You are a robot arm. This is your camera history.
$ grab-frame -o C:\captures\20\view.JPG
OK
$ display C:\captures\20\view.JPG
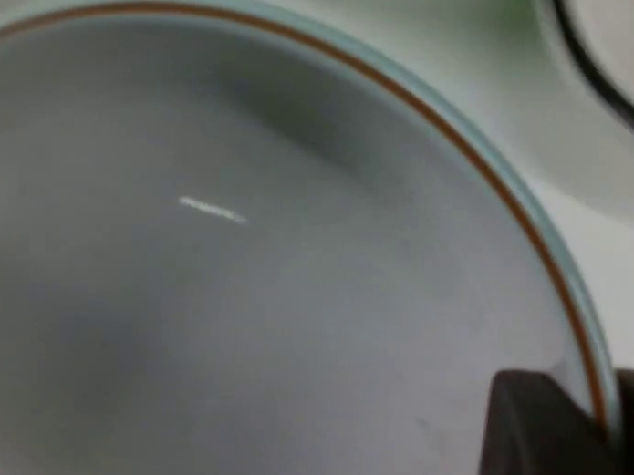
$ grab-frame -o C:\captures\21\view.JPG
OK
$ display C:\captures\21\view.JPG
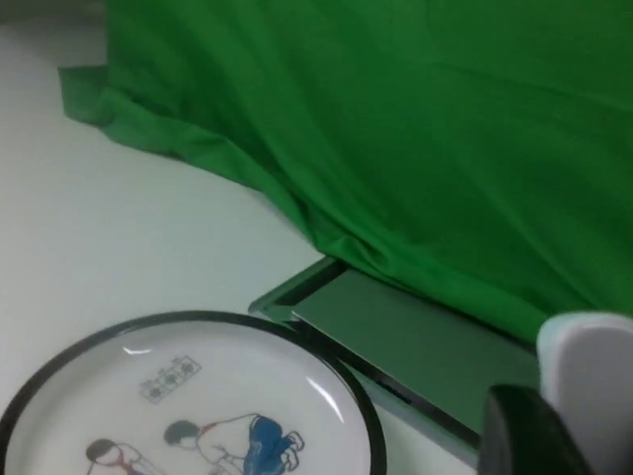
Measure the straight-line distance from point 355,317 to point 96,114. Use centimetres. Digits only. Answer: 33.0
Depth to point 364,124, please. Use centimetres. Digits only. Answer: 51.3
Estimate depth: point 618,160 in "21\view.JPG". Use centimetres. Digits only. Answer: 40.8
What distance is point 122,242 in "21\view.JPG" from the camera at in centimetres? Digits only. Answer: 52.5
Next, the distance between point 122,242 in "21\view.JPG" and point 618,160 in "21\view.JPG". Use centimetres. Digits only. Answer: 33.2
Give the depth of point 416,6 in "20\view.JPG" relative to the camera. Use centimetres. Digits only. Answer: 28.7
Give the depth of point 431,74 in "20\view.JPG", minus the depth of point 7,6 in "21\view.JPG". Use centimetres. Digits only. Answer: -97.4
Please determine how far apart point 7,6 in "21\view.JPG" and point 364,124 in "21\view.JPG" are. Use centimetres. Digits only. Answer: 98.2
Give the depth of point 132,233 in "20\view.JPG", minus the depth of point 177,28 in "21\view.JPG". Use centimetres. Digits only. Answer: -44.6
